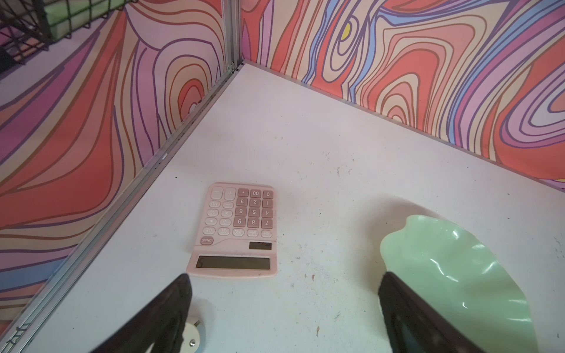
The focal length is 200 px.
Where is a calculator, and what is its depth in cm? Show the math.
Pixel: (234, 250)
Edges: (231, 277), (233, 183)
Span in the image = √((233 − 231)² + (277 − 183)²) = 94 px
Physical span ≈ 14.6 cm
Depth = focal length × physical span ÷ span in the image = 200 × 14.6 ÷ 94 = 31.1 cm
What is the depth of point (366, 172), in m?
0.434
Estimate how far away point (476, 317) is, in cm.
31.5
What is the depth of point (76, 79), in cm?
24.1
